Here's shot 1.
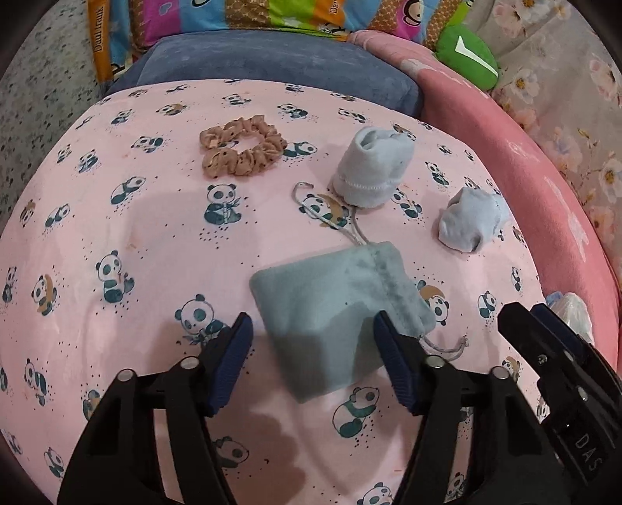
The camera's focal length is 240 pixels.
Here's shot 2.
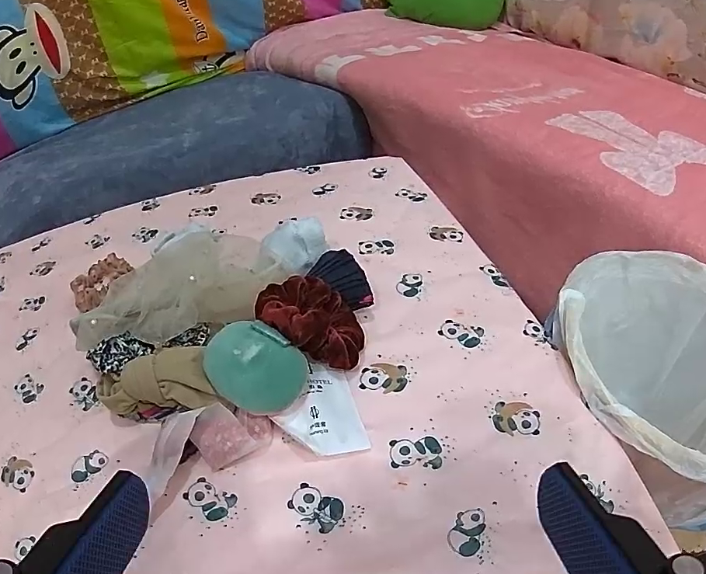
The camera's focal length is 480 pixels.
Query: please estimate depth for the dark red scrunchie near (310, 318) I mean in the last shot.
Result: Around 328 millimetres
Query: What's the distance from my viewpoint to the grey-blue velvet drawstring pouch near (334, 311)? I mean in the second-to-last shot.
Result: Around 124 millimetres
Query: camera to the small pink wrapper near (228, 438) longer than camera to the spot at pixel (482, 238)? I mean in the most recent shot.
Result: No
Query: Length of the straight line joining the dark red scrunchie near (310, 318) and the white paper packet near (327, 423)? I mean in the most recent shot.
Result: Around 73 millimetres
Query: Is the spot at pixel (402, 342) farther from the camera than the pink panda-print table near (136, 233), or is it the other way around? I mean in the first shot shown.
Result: The pink panda-print table near (136, 233)
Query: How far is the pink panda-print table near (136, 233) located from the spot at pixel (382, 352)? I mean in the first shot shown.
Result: Around 164 millimetres
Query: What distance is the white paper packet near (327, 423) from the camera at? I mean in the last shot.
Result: Around 308 millimetres
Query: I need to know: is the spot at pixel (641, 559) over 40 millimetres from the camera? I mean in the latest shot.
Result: Yes
